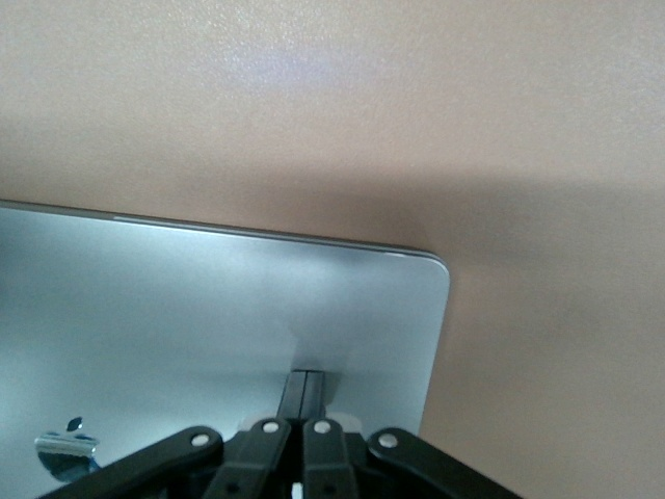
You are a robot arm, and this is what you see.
[request] How far away does point column 81, row 327 sit from the point where this was shot, in cm? Leave out the unit.
[reply] 16.1
[request] How far are point column 21, row 225 and the lid at column 187, row 300 from each other, in cm? Leave out the unit.
[reply] 6.8
[request] The lid at column 187, row 300 — depth, in cm? Leave out the unit.
[reply] 15.5
[request] Give me the range from the camera to point column 17, row 292. Give it in cm. Leave out the unit.
[reply] 15.8
[request] So how far away from us is point column 344, row 269 in this picture, in cm? Leave out the unit.
[reply] 14.9
[request] depth of point column 431, row 174
Give it in cm. Leave out the unit.
[reply] 14.5
[request] Range to point column 132, row 301, in cm? Leave out the unit.
[reply] 15.6
